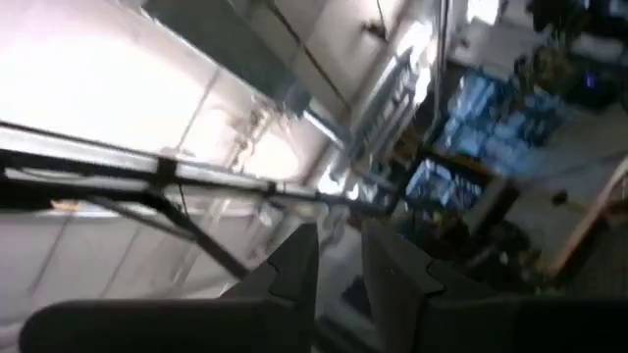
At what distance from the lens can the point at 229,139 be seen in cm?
221.3

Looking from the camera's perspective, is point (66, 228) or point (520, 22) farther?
point (520, 22)

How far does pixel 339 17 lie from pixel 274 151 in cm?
112.8

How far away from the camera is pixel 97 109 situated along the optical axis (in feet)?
5.046

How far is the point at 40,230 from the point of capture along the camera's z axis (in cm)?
165.6

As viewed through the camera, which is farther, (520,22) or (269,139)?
(520,22)

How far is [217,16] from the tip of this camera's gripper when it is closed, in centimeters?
165.5

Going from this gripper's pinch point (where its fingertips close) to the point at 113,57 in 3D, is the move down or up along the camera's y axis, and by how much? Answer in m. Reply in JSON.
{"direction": "up", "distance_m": 0.587}

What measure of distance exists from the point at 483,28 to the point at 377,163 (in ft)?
6.354

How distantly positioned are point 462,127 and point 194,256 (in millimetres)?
3012

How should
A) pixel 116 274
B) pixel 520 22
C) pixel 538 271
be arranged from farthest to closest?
pixel 520 22, pixel 116 274, pixel 538 271

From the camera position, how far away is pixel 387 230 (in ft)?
0.312

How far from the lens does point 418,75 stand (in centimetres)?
335.5

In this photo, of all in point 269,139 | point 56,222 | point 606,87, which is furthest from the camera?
point 606,87

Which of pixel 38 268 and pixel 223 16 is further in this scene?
pixel 38 268

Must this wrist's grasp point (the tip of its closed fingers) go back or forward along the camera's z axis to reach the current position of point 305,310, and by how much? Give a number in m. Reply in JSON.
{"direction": "back", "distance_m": 0.035}

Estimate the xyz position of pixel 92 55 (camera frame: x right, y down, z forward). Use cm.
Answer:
(-98.4, -55.5, 141.9)

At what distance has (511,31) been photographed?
3376mm

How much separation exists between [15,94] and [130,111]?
45.3cm

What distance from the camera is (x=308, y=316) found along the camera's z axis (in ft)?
0.267

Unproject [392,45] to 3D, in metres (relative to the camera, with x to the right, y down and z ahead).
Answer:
(0.767, -1.249, 2.980)

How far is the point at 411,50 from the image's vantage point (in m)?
3.109

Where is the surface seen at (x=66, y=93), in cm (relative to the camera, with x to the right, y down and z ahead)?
(-110.0, -38.1, 141.5)

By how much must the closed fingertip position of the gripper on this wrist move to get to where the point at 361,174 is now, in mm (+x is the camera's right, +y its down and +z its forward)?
(518, -61, 3199)

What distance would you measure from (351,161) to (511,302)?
3.198m

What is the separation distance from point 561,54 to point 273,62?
9.490 feet

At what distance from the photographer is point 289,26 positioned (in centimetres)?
206.0
